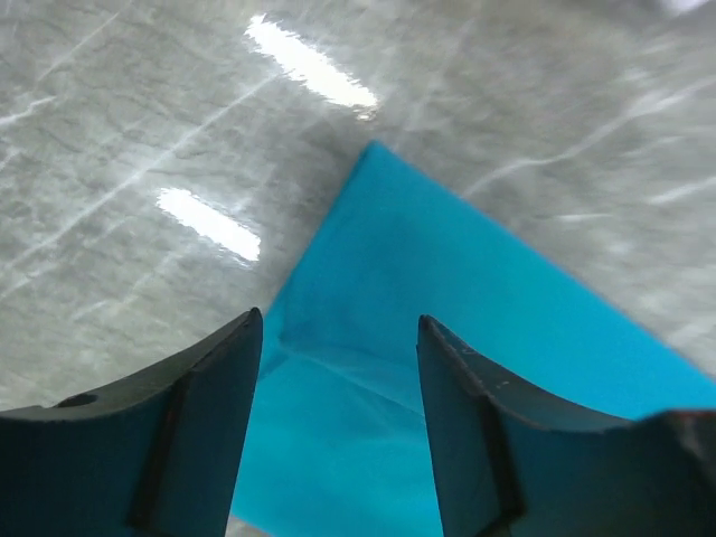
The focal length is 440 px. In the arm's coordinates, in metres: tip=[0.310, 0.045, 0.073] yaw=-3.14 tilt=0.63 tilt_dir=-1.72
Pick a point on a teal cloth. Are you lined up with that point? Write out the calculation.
Teal cloth: at (337, 461)
Spot straight below the gripper: (331, 274)
Offset right in the picture ≈ 0.003 m
Offset up in the picture ≈ -0.108 m
Picture right, in the arm's axes = (cos(yaw), sin(yaw)) = (cos(-3.14), sin(-3.14)) = (-1.000, -0.002)
Picture up, in the arm's axes = (-sin(yaw), cos(yaw)) = (0.002, -1.000)
Move = offset right * picture right + offset up * picture up = 0.003 * (-1.000, -0.002) + (-0.108) * (0.002, -1.000) = (-0.003, 0.108) m
Goal = tip + move = (0.310, 0.045) + (-0.003, 0.108) = (0.307, 0.153) m
Length of the move = sqrt((-0.003)^2 + 0.108^2) = 0.108 m
Lined up (within 0.02 m)? 0.108 >= 0.02, so no
